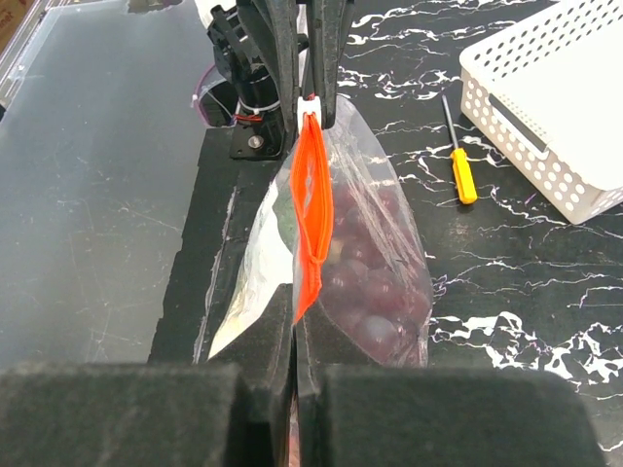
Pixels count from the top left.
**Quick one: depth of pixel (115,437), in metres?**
0.030

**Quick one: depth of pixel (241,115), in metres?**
0.567

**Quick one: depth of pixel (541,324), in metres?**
0.388

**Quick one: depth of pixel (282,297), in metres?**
0.128

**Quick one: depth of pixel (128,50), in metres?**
0.704

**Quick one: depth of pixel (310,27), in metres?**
0.168

